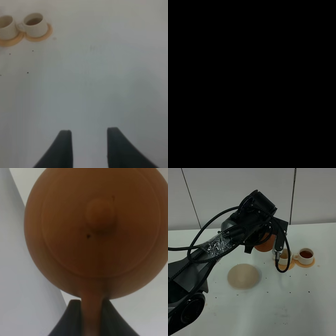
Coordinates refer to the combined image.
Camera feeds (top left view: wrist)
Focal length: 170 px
(1) Say the depth of the spot at 58,151.
A. 87 millimeters B. 306 millimeters C. 163 millimeters
Solution: A
(2) Tell me the distance from the camera to the spot at 30,129.
A. 181 millimeters B. 305 millimeters
Solution: B
(3) From the spot at 157,8, how far is the thin orange coaster seen at 9,41?
A. 81 millimeters B. 383 millimeters C. 176 millimeters D. 37 millimeters
Solution: B
(4) Which is the closer of the two, the thin orange coaster seen at 9,41 or the spot at 22,92?
A. the thin orange coaster seen at 9,41 B. the spot at 22,92
Solution: B
